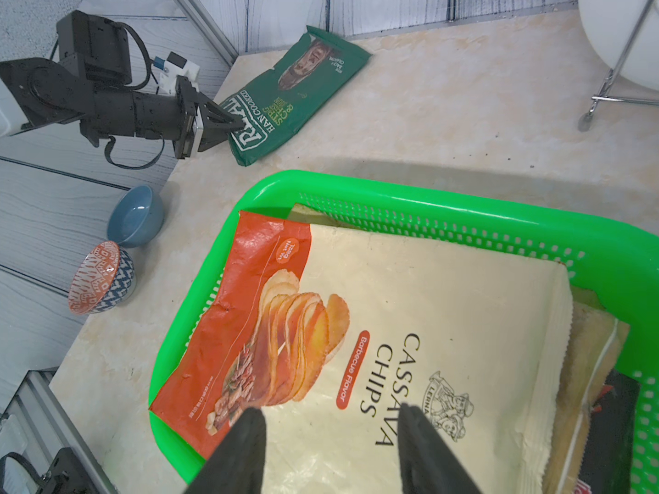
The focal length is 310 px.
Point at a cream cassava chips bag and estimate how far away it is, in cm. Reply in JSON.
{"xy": [352, 323], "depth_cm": 22.6}
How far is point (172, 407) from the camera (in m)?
0.27
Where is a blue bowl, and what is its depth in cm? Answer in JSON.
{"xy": [147, 204], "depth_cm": 57.1}
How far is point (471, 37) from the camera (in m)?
0.41
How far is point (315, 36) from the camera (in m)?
0.55
